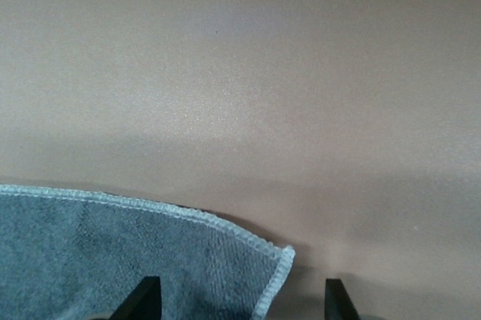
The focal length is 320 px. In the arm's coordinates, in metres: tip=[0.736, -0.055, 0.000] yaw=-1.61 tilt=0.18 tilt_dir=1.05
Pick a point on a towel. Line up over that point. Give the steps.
Towel: pixel (78, 249)
Where the gripper would land: (245, 288)
Error right in the image ≈ -0.095 m
Error up in the image ≈ 0.017 m
Image right, in the arm's axes = (cos(yaw), sin(yaw)) = (cos(-1.61), sin(-1.61)) = (-0.039, -0.999)
Image up, in the arm's axes = (-sin(yaw), cos(yaw)) = (0.999, -0.039)
Move = error right * image right + error up * image up = -0.095 * (-0.039, -0.999) + 0.017 * (0.999, -0.039) = (0.021, 0.094) m
Target = tip + move = (0.736, -0.055) + (0.021, 0.094) = (0.757, 0.039) m
Distance to move = sqrt(0.021^2 + 0.094^2) = 0.096 m
Lined up already (within 0.02 m)? 0.096 >= 0.02, so no
